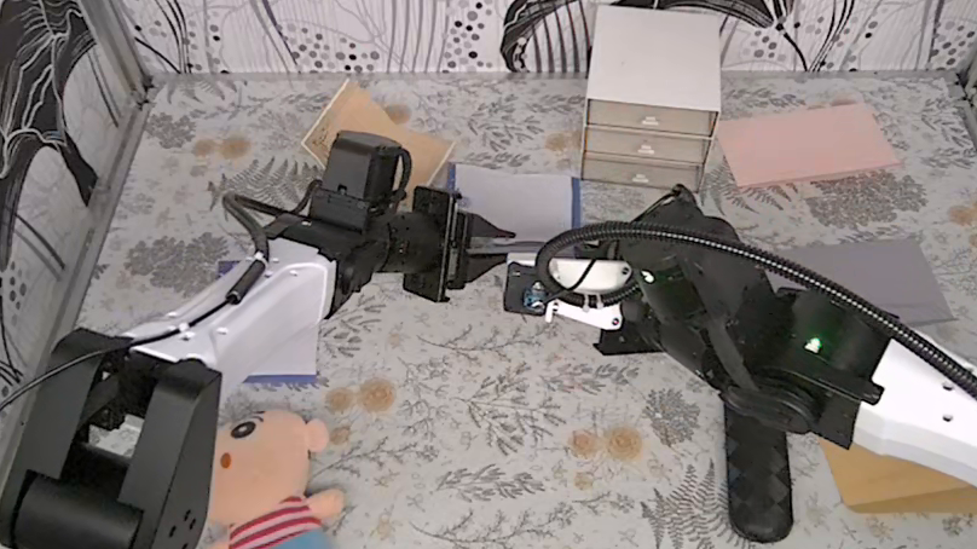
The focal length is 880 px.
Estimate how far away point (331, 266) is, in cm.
65.2
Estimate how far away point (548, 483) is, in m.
0.88
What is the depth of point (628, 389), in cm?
94.3
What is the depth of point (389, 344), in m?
0.98
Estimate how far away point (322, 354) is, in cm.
96.6
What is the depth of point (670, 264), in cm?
53.1
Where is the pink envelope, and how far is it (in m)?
(809, 142), 1.161 m
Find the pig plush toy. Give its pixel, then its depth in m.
(272, 547), 0.782 m
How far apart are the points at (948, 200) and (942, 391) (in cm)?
69.3
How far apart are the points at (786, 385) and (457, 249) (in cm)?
35.4
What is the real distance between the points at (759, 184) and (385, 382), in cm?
52.4
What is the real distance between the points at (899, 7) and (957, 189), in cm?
25.6
